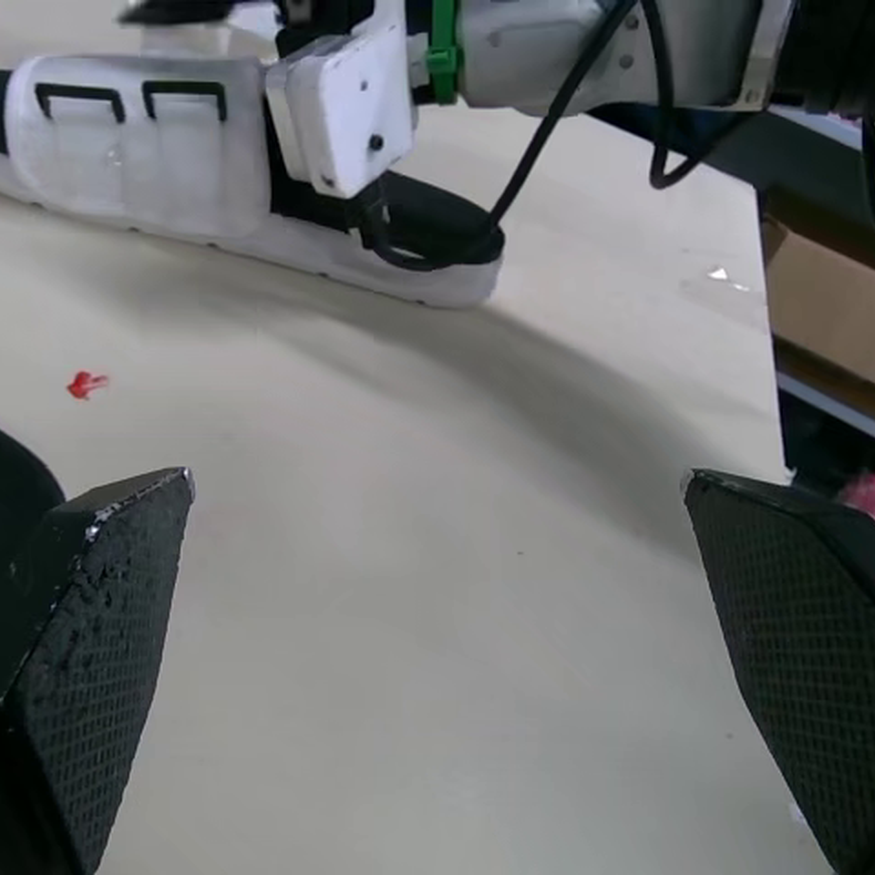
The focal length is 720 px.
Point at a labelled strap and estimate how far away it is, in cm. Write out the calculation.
Location: (148, 144)
Edges: (10, 146), (265, 146)
Size in pixels = 265 - 10 = 255 px
Actual size ≈ 9.8 cm
Depth = focal length · actual size / size in pixels = 720 · 9.8 / 255 = 27.7 cm
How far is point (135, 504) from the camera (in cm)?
8.0
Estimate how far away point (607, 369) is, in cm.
34.7
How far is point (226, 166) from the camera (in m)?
0.281
